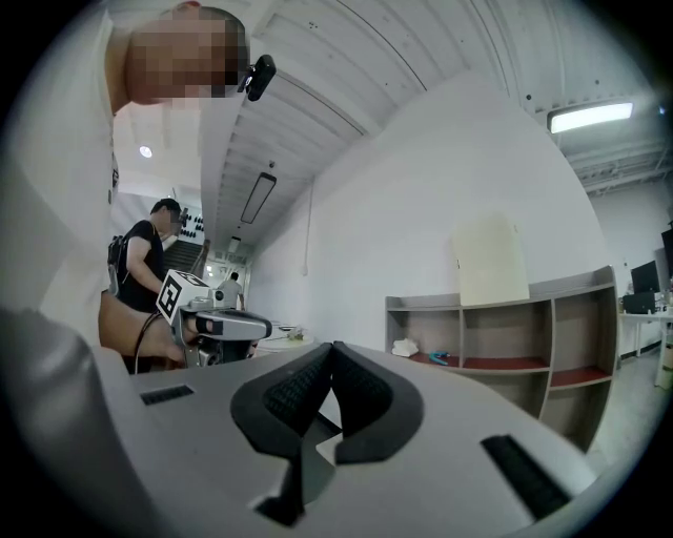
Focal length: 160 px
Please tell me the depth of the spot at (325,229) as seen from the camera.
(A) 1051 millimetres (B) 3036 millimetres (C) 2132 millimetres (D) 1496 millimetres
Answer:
D
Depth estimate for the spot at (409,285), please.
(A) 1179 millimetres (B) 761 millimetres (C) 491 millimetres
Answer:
B
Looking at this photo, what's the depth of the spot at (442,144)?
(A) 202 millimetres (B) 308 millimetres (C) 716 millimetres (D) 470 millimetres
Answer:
C
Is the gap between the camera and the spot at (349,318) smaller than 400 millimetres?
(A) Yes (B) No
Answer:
B
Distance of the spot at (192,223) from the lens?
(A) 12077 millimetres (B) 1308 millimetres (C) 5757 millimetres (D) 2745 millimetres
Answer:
C
